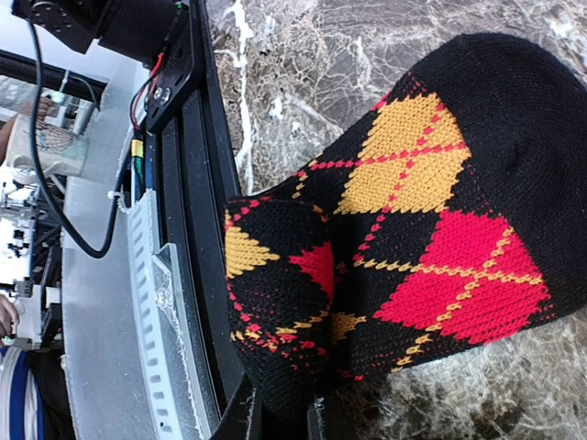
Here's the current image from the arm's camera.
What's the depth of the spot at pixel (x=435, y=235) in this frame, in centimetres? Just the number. 6.5
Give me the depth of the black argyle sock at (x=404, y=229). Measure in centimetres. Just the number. 7.0
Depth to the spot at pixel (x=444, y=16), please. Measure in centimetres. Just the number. 8.3
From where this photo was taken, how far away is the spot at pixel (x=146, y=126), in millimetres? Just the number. 218
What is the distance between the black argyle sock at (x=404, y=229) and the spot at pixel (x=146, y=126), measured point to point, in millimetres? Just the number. 213
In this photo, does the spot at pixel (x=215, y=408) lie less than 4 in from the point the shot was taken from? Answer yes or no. No
